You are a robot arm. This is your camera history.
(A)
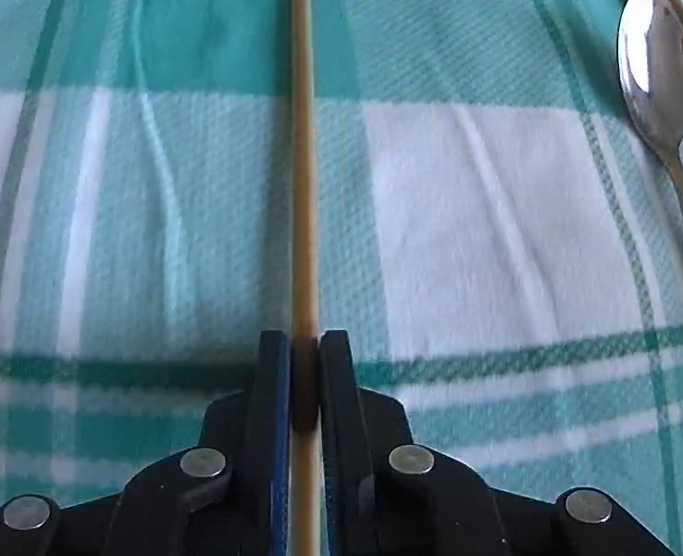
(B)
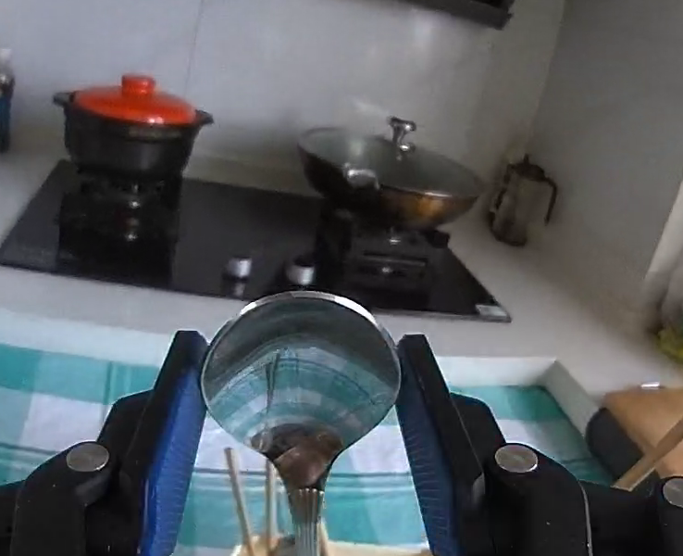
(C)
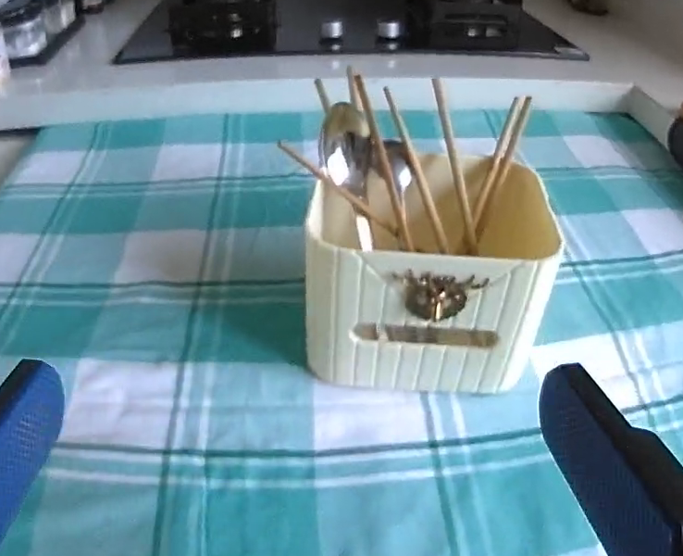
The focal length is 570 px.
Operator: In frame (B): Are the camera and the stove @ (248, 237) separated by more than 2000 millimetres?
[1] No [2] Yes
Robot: 1
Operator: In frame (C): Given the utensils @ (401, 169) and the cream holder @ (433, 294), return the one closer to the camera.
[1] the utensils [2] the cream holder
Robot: 2
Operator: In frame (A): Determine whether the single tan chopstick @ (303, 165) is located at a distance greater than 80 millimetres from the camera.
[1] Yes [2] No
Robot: 1
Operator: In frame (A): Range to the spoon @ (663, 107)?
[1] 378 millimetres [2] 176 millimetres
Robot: 2
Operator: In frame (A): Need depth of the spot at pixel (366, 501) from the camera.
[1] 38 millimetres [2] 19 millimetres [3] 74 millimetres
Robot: 3
